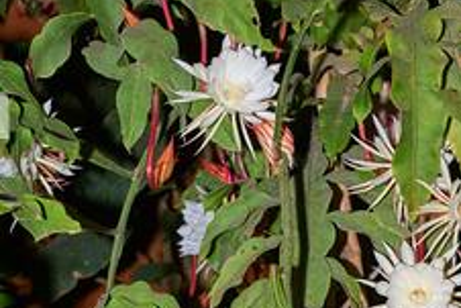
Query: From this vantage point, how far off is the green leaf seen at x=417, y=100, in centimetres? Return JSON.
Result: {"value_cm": 269.1}
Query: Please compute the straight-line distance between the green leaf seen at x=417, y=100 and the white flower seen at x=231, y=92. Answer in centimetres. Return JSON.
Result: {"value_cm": 32.0}
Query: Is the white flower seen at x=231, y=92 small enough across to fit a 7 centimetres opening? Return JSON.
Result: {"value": false}
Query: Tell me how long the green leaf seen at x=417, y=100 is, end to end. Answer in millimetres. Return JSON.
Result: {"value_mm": 296}
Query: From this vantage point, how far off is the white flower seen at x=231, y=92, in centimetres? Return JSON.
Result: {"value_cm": 285.4}
